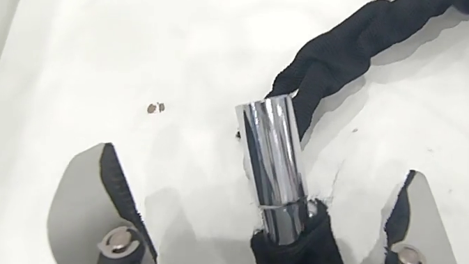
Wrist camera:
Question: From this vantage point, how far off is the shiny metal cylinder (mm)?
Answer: 105 mm.

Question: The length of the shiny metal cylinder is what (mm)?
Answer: 47 mm.

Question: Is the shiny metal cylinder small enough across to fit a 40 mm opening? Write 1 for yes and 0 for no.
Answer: 1

